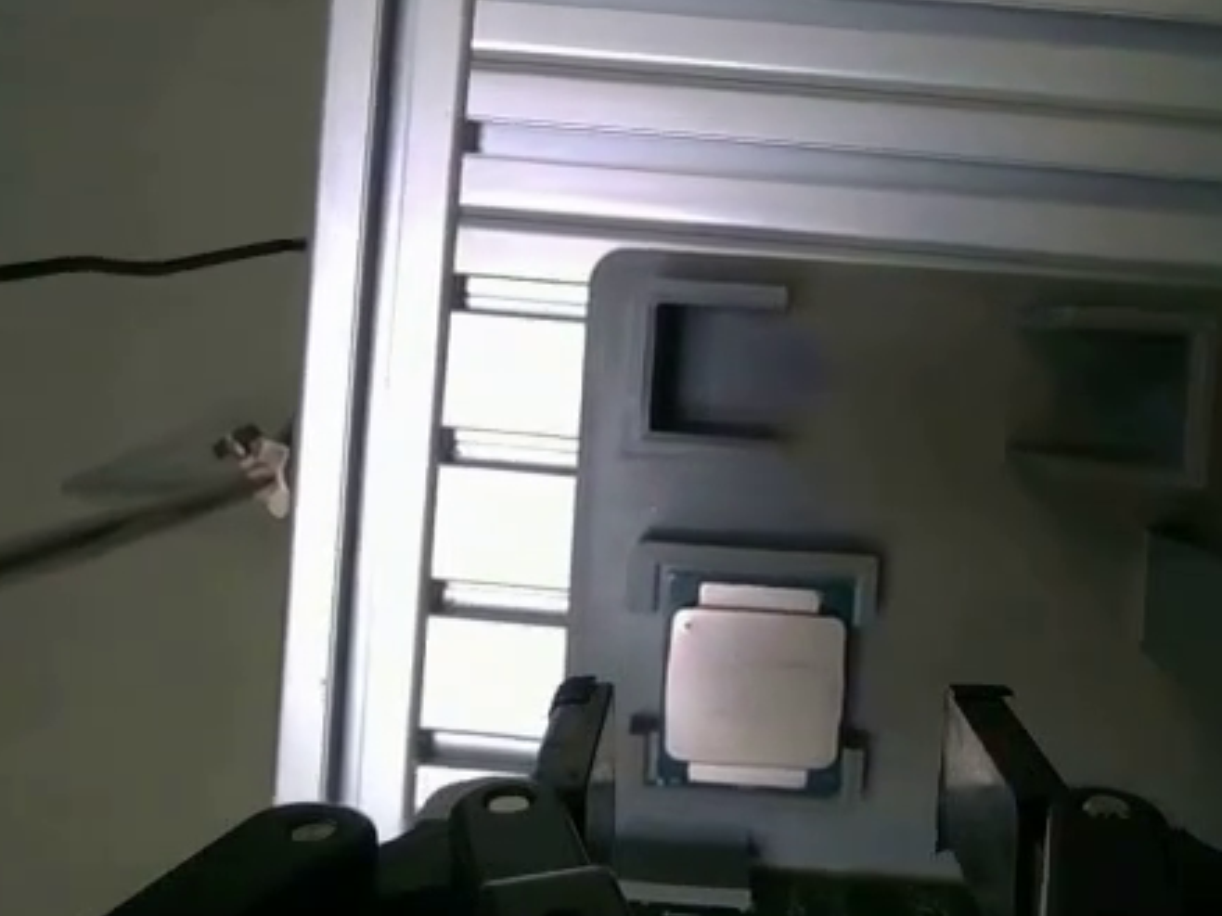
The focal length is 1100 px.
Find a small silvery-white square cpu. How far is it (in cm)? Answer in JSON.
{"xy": [758, 677], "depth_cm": 26.4}
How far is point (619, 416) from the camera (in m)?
0.276
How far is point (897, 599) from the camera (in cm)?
27.8
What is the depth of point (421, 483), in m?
0.286
